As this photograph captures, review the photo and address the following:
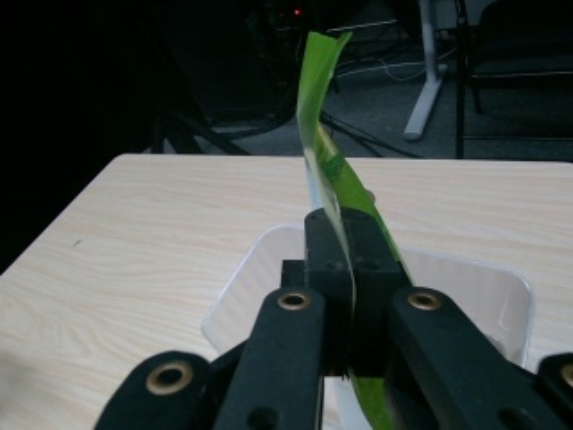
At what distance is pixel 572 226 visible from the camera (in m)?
0.373

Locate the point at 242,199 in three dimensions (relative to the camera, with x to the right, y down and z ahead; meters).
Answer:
(-0.064, -0.022, 0.576)

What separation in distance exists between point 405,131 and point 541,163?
1.126 metres

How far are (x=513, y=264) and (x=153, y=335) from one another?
39.8 centimetres

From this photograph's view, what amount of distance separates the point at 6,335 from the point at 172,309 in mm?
265

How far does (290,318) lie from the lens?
0.219 ft

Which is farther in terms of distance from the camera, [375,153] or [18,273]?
[375,153]

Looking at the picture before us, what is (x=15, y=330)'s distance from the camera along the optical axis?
1.810ft

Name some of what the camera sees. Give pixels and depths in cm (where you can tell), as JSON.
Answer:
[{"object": "container", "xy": [498, 296], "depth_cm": 29.0}, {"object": "pouch", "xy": [330, 171]}]

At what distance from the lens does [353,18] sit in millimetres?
2184

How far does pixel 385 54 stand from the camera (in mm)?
2062

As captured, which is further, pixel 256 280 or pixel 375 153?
pixel 375 153

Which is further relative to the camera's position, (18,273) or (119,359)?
(18,273)

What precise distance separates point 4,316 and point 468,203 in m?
0.655

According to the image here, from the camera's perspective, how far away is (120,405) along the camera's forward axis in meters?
0.052

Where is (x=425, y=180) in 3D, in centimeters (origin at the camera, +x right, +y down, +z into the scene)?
(17.4, -4.4, 48.1)

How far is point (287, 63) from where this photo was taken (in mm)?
1954

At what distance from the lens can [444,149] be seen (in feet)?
4.678
